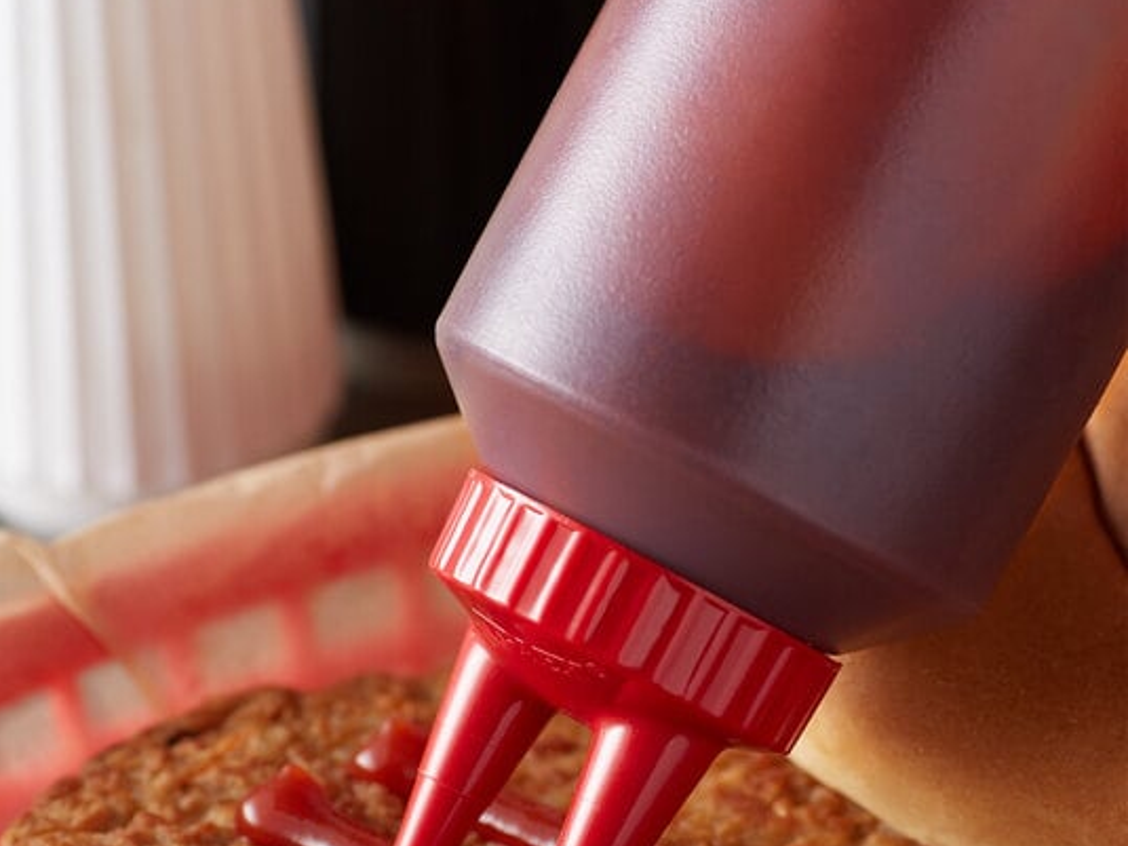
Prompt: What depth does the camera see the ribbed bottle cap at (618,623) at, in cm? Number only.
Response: 30.1

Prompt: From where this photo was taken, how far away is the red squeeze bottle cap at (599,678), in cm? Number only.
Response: 30.8

